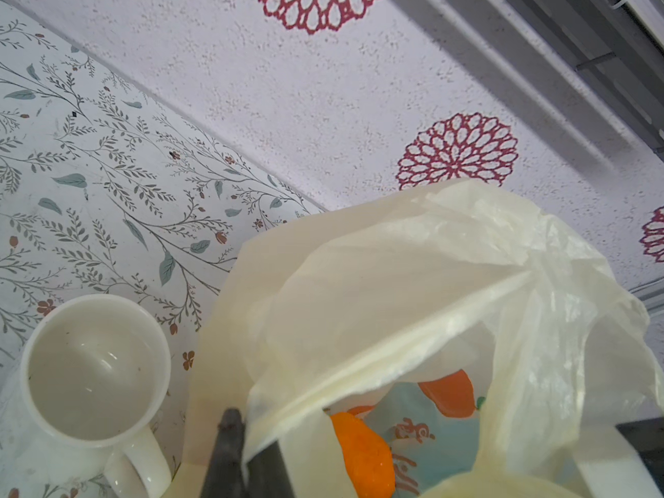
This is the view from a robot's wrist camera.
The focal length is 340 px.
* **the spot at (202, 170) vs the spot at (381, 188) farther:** the spot at (381, 188)
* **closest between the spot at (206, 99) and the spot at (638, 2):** the spot at (638, 2)
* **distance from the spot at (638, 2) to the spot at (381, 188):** 33cm
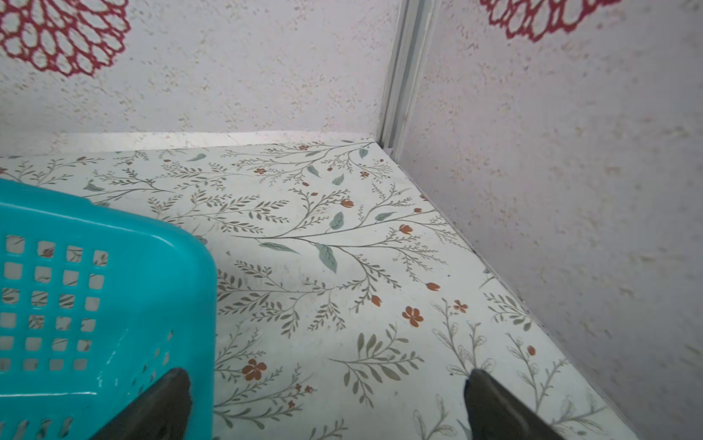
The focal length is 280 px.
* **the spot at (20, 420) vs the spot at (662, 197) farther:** the spot at (662, 197)
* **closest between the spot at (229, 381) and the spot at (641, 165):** the spot at (229, 381)
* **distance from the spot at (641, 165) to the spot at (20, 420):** 43cm
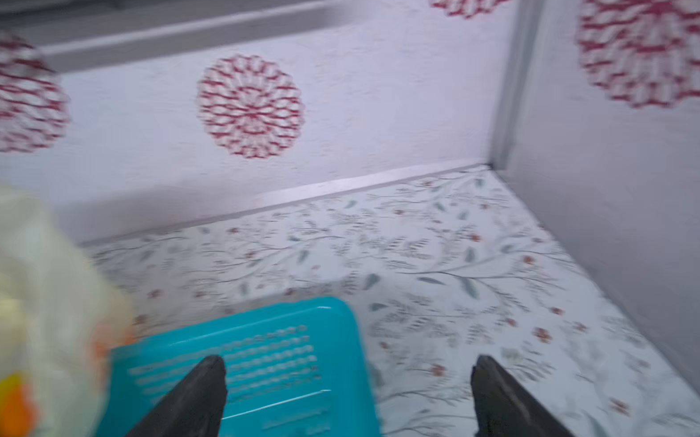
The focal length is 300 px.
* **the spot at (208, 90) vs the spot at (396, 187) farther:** the spot at (396, 187)
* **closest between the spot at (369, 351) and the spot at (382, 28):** the spot at (369, 351)
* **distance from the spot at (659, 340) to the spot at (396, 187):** 41cm
